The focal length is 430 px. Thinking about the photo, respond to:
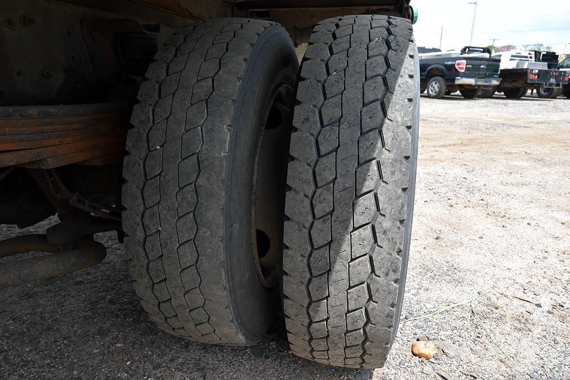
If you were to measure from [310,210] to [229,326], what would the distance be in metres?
0.61

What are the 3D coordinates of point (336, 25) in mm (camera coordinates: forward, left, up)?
(1992, -240, 763)

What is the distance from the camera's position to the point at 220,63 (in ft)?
5.62

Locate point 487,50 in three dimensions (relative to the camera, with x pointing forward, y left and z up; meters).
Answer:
(18.44, -8.69, 5.98)

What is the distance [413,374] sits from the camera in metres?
2.02

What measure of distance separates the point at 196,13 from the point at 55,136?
1.49 meters

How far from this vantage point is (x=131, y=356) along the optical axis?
2.08 metres

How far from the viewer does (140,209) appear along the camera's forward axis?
1.66m

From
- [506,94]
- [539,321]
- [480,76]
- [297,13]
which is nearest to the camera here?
[539,321]

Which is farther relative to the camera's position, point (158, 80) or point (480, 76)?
point (480, 76)

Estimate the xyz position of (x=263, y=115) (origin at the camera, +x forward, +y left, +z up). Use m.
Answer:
(1.90, 0.09, 0.33)

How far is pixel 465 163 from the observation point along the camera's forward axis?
253 inches

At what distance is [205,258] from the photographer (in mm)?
1635

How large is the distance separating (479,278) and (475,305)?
38cm

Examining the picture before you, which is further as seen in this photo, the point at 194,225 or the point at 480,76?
the point at 480,76

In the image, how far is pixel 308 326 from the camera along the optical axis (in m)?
1.74

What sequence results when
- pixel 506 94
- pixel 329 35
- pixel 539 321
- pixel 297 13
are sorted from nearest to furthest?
pixel 329 35
pixel 539 321
pixel 297 13
pixel 506 94

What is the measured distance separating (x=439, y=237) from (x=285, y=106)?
1966mm

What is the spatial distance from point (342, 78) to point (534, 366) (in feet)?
5.55

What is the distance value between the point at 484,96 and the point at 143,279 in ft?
68.3

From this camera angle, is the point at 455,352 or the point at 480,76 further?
the point at 480,76

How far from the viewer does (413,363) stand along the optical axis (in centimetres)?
209

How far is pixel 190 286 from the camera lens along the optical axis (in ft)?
5.52
